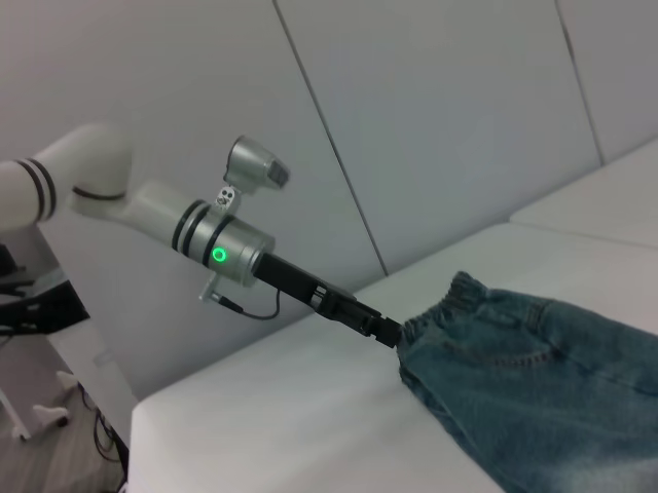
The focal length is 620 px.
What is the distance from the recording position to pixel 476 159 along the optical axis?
917 millimetres

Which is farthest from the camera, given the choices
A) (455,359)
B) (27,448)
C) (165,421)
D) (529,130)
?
(27,448)

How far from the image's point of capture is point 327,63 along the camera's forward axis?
82.6 centimetres

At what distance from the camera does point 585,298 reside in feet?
1.99

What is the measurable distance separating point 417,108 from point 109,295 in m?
0.49

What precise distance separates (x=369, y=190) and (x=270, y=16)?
10.31 inches

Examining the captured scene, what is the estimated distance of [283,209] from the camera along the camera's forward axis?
846mm

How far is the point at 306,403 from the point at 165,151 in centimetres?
36.9

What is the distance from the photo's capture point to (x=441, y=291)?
76.8 centimetres

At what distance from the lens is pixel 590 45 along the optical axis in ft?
3.05

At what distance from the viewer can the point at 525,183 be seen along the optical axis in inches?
37.46

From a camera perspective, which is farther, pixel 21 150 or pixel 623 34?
pixel 623 34

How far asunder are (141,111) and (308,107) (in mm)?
212

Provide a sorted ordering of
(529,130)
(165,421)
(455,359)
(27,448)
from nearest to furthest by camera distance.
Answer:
(455,359)
(165,421)
(529,130)
(27,448)

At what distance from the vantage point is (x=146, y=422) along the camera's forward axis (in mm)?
757

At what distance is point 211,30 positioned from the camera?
77.8cm

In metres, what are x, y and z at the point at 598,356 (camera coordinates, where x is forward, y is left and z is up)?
(0.494, -0.207, -0.086)

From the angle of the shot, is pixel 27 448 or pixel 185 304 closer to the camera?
pixel 185 304

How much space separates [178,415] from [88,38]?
1.506 feet

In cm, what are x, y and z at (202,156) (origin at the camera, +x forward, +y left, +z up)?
(80.1, 17.2, 11.8)

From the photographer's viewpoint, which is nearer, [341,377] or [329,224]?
[341,377]

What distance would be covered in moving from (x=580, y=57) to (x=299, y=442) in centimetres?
70.6

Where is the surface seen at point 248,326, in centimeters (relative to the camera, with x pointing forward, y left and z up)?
(87.5, 12.3, -11.0)
